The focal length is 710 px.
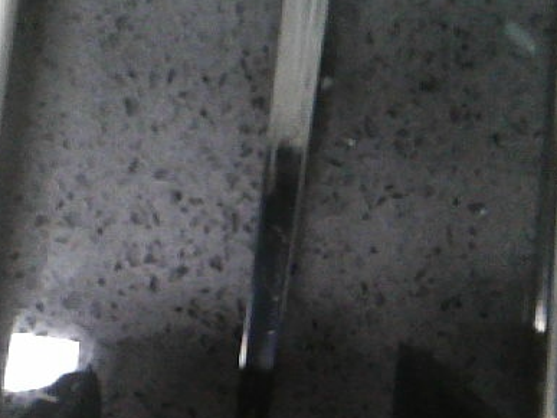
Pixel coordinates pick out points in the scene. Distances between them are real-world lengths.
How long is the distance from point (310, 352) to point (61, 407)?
0.052 m

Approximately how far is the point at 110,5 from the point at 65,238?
0.045m

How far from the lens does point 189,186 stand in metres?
0.133

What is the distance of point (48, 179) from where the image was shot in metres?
0.131

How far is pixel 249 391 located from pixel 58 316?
38 mm

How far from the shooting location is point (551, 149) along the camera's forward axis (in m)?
0.136

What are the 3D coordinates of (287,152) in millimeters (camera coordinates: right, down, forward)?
(2, -11, 133)

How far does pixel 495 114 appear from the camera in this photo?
136 mm

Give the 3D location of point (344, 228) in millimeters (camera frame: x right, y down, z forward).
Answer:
(12, 4, 134)

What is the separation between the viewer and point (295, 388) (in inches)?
5.23

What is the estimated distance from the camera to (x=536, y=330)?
0.135 meters

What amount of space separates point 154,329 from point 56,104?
4.6 centimetres

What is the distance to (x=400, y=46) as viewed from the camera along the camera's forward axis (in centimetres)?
13.6

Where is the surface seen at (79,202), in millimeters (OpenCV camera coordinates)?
(-37, -1, 131)

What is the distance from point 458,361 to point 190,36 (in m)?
0.079

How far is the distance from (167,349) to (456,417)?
58mm

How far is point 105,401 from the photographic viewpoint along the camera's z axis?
0.098 meters

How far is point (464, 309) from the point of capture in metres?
0.135
